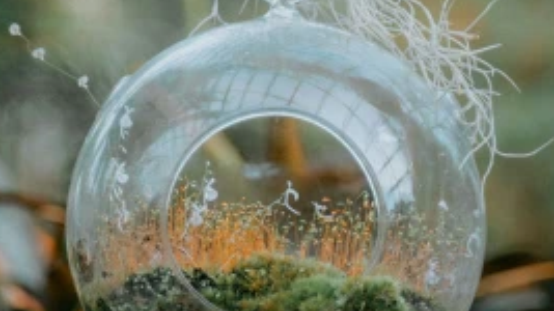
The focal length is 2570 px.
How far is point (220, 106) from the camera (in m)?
0.772
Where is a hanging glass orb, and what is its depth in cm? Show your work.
Pixel: (279, 222)
Edge pixels: (67, 227), (482, 218)
Span in pixels = sqrt((482 - 67)^2 + (227 - 218)^2) = 415 px
Real span ≈ 12.5 cm
Distance = focal length * real span / span in pixels = 2570 * 12.5 / 415 = 77.4 cm
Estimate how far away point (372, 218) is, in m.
0.769
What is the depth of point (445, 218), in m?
0.780
